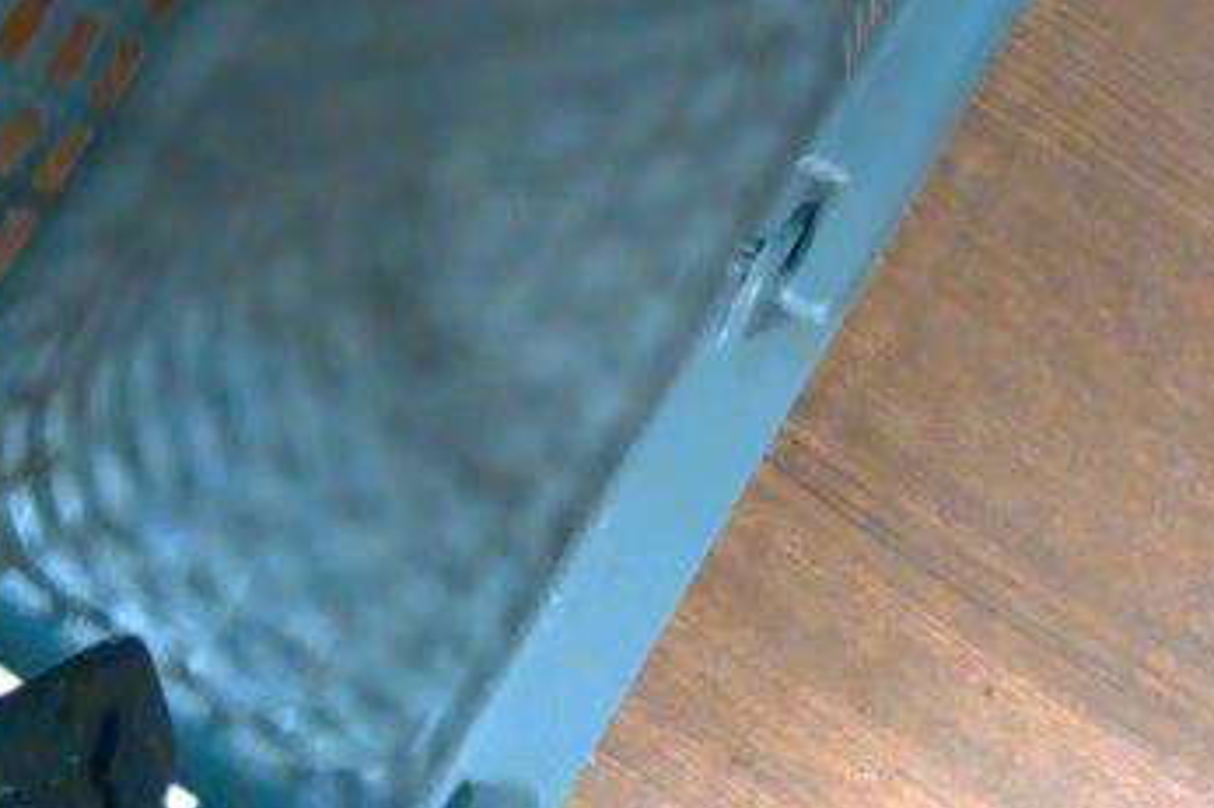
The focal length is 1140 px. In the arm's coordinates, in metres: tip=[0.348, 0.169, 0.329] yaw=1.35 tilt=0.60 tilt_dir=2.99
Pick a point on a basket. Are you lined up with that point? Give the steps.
Basket: pixel (299, 47)
Where the gripper would land if lowered vertically: (773, 513)
Gap right in the picture ≈ -0.179 m
Gap up in the picture ≈ 0.172 m
Picture right, in the arm's axes = (cos(yaw), sin(yaw)) = (cos(1.35), sin(1.35)) = (0.219, 0.976)
Picture up, in the arm's axes = (-sin(yaw), cos(yaw)) = (-0.976, 0.219)
Move = gap right × picture right + gap up × picture up = -0.179 × (0.219, 0.976) + 0.172 × (-0.976, 0.219) = (-0.207, -0.137) m
Goal = tip + move = (0.348, 0.169) + (-0.207, -0.137) = (0.141, 0.032) m
Length of the move = √((-0.207)² + (-0.137)²) = 0.248 m
Lined up (within 0.02 m)? 0.248 ≥ 0.02, so no
